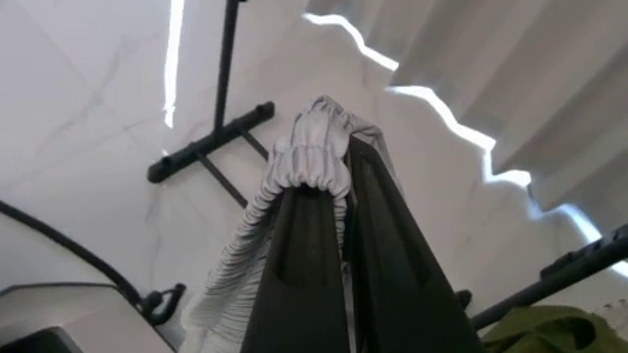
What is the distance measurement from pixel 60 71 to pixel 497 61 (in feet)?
4.088

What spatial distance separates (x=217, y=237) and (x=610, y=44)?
103.3 centimetres

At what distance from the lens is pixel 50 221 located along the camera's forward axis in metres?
0.982

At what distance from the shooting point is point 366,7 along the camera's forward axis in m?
1.543

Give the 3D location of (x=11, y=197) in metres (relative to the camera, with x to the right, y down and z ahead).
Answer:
(-0.689, 0.049, 0.985)

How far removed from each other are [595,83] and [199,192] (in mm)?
1020

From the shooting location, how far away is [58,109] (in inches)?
45.07

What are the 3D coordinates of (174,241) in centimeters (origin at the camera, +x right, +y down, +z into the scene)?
(-32.7, 15.3, 103.7)

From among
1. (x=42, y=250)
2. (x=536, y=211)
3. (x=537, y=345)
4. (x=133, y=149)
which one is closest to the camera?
(x=537, y=345)

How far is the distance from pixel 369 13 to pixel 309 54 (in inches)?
10.12

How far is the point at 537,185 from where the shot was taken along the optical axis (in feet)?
4.547

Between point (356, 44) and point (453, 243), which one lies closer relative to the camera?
point (453, 243)

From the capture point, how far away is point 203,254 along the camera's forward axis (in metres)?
1.040

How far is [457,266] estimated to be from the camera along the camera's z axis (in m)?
1.212

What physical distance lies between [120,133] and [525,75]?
44.29 inches

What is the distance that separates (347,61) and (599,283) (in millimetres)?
1016

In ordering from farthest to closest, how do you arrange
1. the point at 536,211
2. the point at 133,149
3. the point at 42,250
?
the point at 536,211
the point at 133,149
the point at 42,250

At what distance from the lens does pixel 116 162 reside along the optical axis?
1.107 meters

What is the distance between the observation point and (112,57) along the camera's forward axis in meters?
1.288

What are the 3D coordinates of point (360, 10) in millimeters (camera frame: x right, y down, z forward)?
(162, -585, 1563)

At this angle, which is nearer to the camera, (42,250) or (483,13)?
(42,250)

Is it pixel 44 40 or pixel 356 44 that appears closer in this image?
pixel 44 40

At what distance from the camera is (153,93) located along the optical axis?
1.254 metres
